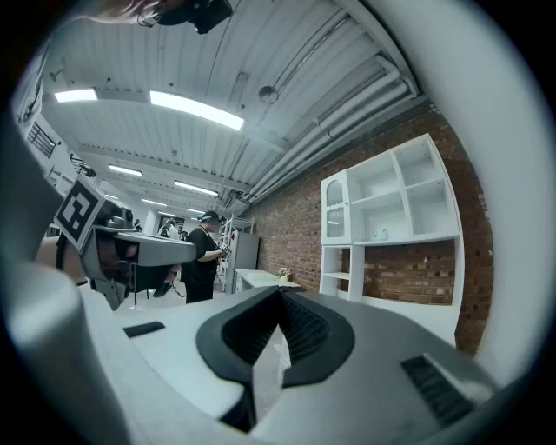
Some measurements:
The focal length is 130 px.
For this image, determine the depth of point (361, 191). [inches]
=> 44.1 in
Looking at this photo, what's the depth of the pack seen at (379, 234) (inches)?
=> 29.6 in
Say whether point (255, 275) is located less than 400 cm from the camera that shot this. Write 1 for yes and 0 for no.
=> 1
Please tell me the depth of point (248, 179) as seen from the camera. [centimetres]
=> 324.5 cm
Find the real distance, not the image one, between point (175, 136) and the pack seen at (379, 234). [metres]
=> 3.239 m
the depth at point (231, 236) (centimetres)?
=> 302.0 cm
